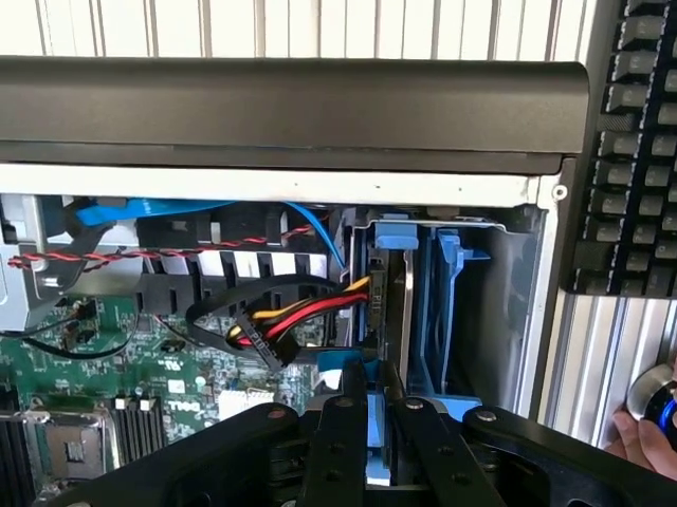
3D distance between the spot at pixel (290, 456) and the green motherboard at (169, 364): 0.278 m
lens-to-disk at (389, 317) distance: 0.176 m
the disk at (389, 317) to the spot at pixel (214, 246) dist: 0.098 m
